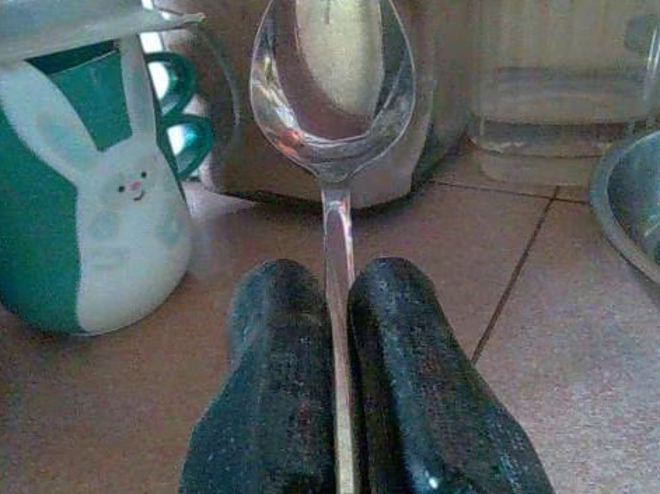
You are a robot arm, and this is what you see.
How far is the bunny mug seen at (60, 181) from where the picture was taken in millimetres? 162 millimetres.
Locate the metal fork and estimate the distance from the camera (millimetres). No metal fork in view, so I can't say.
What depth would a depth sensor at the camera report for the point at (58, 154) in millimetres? 159 millimetres.
